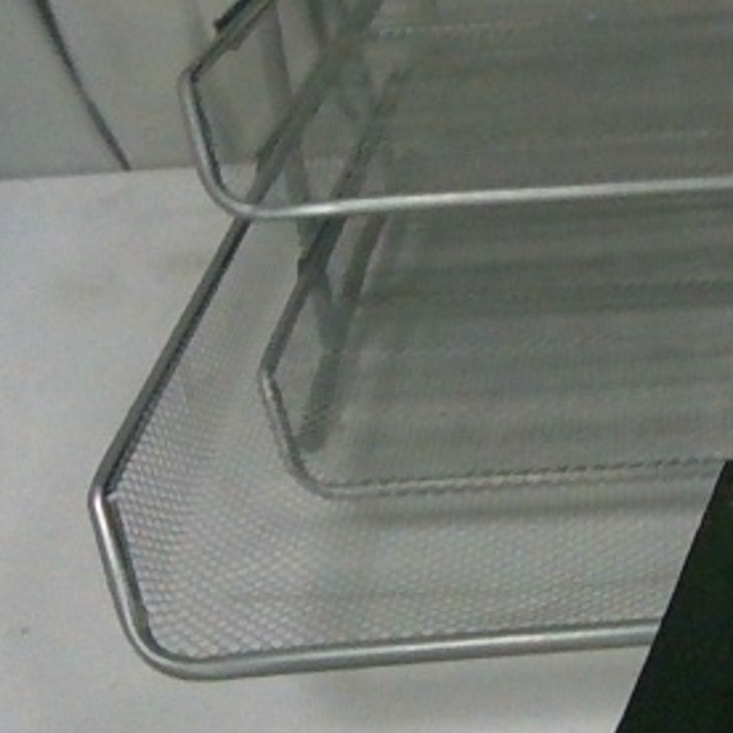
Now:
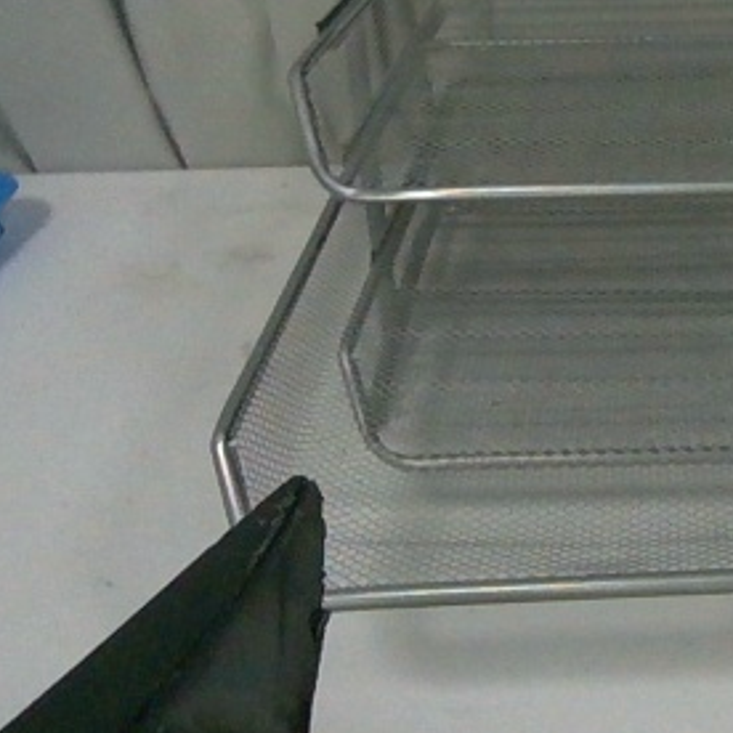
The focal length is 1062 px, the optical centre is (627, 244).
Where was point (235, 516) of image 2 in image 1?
[115, 578]
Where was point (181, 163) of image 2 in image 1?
[124, 164]
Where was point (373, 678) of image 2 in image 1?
[301, 726]
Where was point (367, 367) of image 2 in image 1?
[296, 388]
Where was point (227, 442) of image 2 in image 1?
[105, 495]
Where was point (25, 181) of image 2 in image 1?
out of view
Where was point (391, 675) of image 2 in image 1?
[321, 722]
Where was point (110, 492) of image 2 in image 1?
[34, 527]
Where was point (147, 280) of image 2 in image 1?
[83, 293]
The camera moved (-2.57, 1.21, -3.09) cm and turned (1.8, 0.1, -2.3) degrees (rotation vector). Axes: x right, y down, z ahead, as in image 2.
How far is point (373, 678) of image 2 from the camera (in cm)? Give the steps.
In image 1: (301, 726)
Lens distortion: small
Corrected for the turn = (301, 726) rotated by (-1.8, -0.1, 2.3) degrees = (274, 753)
Parallax in x = 274 − 373 = -99 px
Pixels from centre = 274 − 627 = -353 px
Depth = (focal length × move right − pixels from centre × move ahead) / parallax = (1062 × (-2.57) − (-353) × (-3.09)) / (-99) = (-2729.34 − 1090.77) / (-99) = -3820.11 / (-99) = 38.6 cm
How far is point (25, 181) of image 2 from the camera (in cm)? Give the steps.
In image 1: out of view, so can't triangulate
Estimated depth ≈ 72.1 cm
